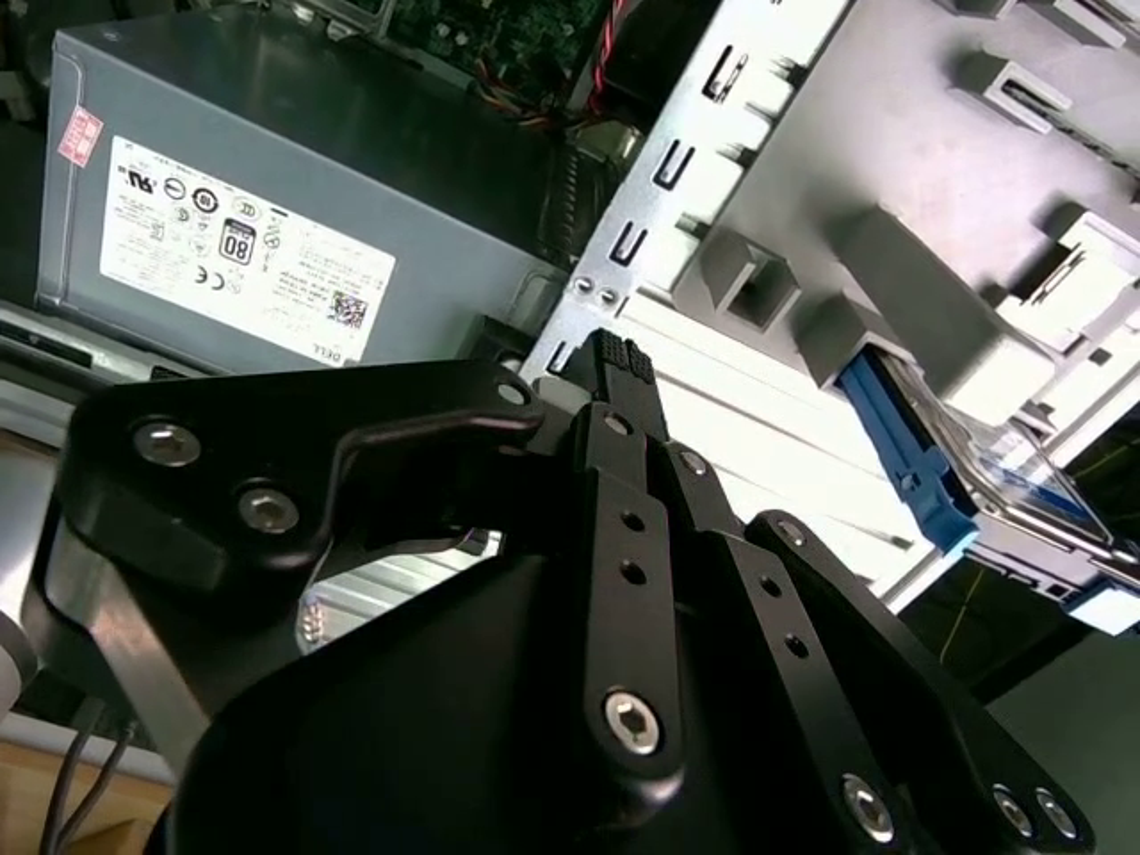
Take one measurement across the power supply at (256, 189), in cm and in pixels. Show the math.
Physical size ≈ 14.3 cm
Edges: (47, 174), (554, 211)
Size in the image = √((554 − 47)² + (211 − 174)²) = 508 px
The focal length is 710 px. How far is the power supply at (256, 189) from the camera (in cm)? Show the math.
Distance from the camera = focal length × physical size ÷ size in the image = 710 × 14.3 ÷ 508 = 20.0 cm
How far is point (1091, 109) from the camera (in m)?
0.310
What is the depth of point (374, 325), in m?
0.210
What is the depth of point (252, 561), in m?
0.066
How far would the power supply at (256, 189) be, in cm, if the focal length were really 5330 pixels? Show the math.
Distance from the camera = focal length × physical size ÷ size in the image = 5330 × 14.3 ÷ 508 = 150.0 cm
